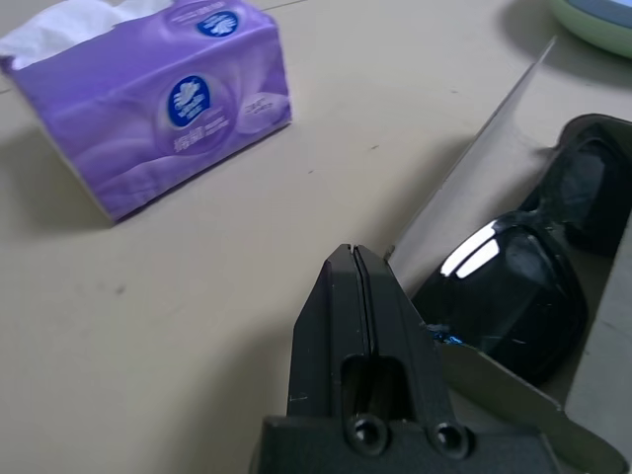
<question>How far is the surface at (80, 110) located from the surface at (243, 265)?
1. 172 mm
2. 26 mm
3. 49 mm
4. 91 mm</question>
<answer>4</answer>
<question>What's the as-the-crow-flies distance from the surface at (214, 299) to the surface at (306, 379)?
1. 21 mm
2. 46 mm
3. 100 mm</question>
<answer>3</answer>
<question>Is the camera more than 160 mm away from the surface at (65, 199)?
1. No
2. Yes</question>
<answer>2</answer>
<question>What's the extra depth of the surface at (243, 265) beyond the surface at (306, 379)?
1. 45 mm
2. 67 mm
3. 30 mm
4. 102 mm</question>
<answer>4</answer>
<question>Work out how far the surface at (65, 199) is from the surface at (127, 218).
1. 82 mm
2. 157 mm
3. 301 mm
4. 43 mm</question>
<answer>4</answer>
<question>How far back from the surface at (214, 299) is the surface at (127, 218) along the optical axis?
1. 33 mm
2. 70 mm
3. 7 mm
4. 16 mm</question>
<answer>1</answer>
